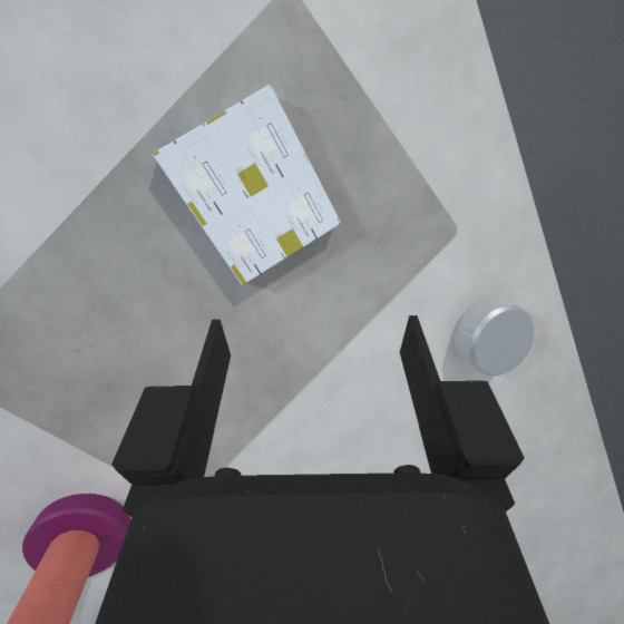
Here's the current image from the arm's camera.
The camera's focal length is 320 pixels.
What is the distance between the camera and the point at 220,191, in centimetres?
About 26.0 cm

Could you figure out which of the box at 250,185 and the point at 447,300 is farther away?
The point at 447,300

